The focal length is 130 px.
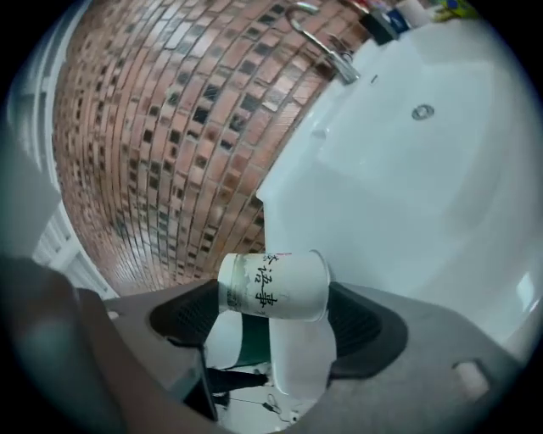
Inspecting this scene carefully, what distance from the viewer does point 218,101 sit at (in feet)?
0.967

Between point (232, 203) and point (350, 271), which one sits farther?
point (232, 203)

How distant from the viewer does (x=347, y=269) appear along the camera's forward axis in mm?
122

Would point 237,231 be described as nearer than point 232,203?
No

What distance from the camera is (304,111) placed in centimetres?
33.3

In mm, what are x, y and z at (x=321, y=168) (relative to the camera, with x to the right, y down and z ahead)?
(110, -107, 263)

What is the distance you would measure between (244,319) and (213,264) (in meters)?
0.563

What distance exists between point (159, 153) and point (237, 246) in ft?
1.732

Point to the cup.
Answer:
(273, 287)

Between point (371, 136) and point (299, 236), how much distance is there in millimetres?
229

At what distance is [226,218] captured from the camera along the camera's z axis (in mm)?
535

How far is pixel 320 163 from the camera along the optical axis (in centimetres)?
27.5

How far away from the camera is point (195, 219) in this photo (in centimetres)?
52.4

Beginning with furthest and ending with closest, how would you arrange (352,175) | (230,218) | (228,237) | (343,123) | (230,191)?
(228,237)
(230,218)
(230,191)
(343,123)
(352,175)

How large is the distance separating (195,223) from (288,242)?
0.486 m

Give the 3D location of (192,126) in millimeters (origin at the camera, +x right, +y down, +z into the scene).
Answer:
(-258, -291, 326)

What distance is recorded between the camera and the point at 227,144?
14.78 inches

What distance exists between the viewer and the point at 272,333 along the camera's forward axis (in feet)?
0.453
